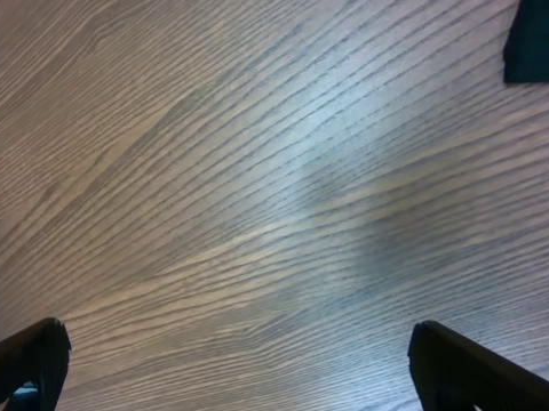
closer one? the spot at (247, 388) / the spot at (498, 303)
The spot at (498, 303).
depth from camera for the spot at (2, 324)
About 15.1 inches.
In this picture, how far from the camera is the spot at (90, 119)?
About 12.5 inches.
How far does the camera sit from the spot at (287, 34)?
About 10.6 inches.
